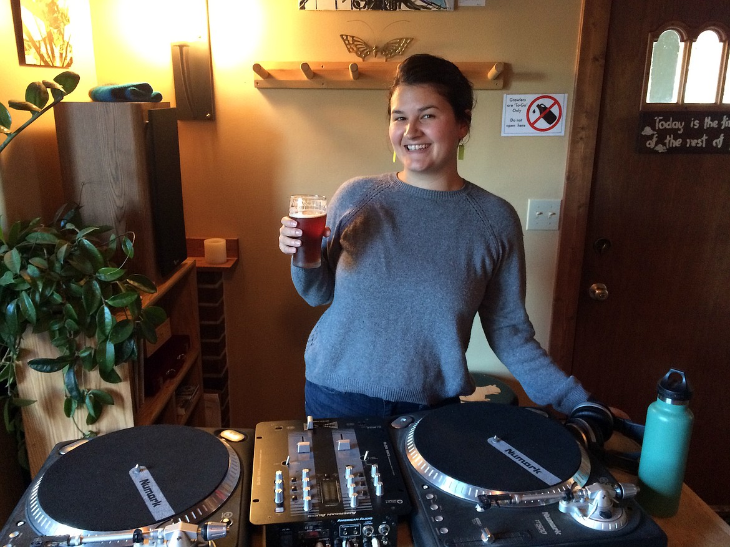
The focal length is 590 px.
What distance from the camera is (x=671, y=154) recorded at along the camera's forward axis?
2139mm

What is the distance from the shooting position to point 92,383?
138 centimetres

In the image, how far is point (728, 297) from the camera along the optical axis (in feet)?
7.48

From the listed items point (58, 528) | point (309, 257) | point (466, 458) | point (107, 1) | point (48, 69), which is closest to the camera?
point (58, 528)

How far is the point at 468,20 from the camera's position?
79.7 inches

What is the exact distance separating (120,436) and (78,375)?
0.51 meters

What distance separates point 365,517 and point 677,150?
75.8 inches

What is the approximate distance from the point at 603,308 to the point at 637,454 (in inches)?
53.6

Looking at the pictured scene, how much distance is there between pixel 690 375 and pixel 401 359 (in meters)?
1.66

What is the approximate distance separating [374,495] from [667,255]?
73.1 inches

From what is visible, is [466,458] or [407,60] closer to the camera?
[466,458]

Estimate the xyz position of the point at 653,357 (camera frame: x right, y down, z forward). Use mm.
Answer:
(1155, 335, 2348)

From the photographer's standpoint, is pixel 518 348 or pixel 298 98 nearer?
pixel 518 348

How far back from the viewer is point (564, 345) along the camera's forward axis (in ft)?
7.59

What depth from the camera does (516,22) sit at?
6.68ft

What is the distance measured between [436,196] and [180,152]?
113cm

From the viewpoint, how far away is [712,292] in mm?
2275

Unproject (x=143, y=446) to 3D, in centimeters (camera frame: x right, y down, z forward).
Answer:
(-34, 26, 89)

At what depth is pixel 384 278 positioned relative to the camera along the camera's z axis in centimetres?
128

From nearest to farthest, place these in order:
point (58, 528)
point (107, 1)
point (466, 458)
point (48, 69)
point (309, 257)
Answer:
1. point (58, 528)
2. point (466, 458)
3. point (309, 257)
4. point (48, 69)
5. point (107, 1)

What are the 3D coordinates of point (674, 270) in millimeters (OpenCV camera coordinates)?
(1189, -12, 2252)

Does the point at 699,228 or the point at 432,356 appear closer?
the point at 432,356

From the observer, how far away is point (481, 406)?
1.05m
